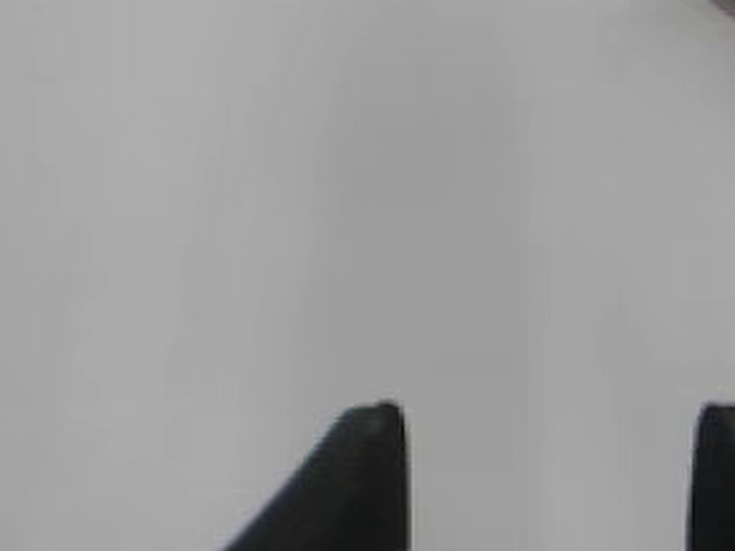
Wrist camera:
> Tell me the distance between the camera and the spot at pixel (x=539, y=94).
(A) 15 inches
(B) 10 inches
A
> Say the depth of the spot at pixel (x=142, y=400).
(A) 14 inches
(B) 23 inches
A
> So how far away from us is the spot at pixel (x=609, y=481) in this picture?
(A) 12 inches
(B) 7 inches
A
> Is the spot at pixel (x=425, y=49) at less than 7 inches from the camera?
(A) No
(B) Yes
A
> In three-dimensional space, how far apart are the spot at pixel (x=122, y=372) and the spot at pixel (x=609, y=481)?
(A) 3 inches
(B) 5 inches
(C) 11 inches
B
